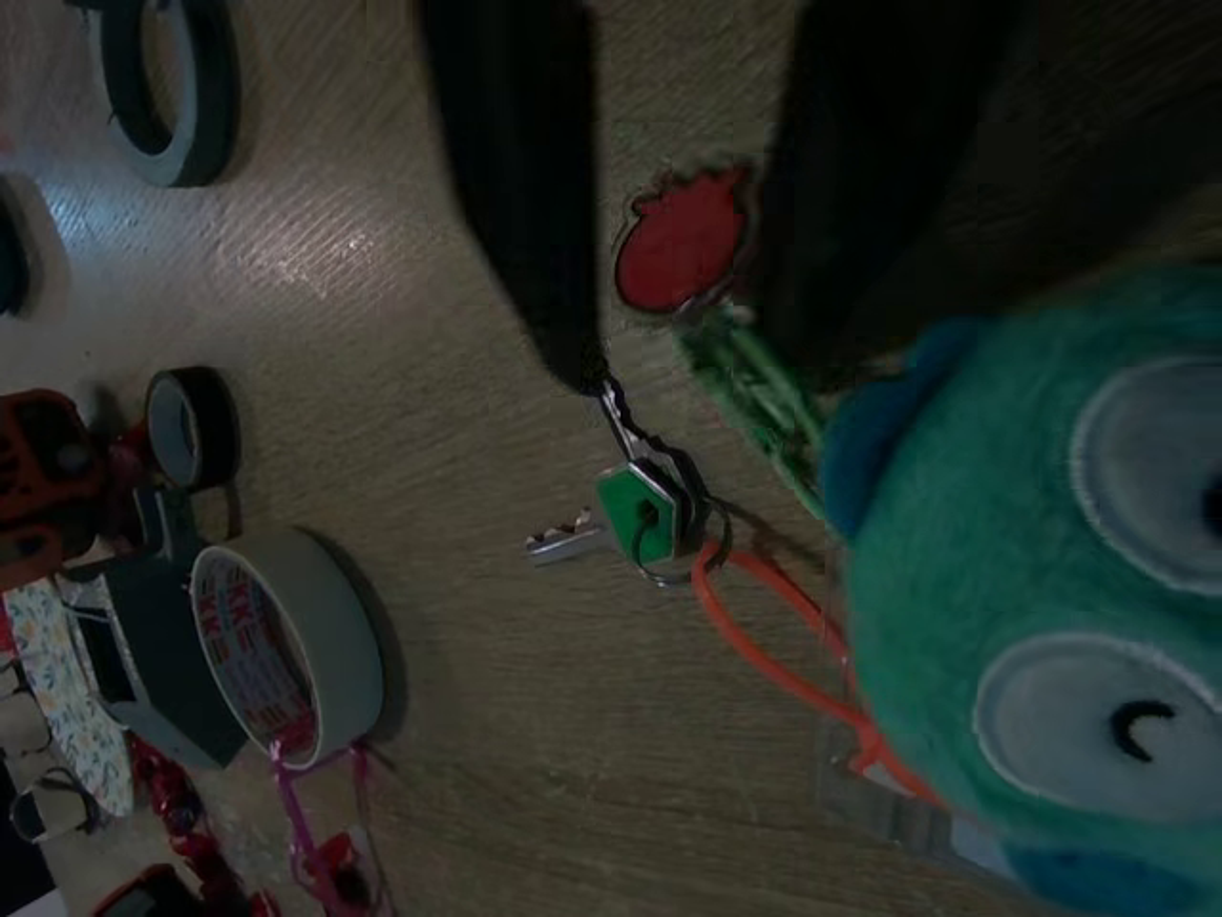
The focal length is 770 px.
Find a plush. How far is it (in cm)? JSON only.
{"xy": [1024, 486], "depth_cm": 7.5}
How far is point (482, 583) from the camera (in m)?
0.21
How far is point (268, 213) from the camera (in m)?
0.22
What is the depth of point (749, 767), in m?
0.16
